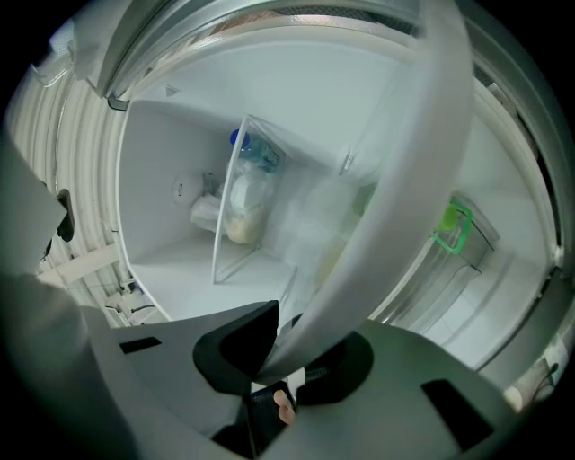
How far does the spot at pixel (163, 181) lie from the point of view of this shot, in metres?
0.276 metres
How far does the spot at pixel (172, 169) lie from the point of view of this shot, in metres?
0.286 metres
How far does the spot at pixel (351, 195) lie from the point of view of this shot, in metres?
0.422 metres
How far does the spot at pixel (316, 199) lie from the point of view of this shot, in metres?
0.467 metres
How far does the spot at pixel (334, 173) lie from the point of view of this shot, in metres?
0.421 metres
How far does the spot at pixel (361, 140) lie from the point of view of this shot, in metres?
0.161 metres
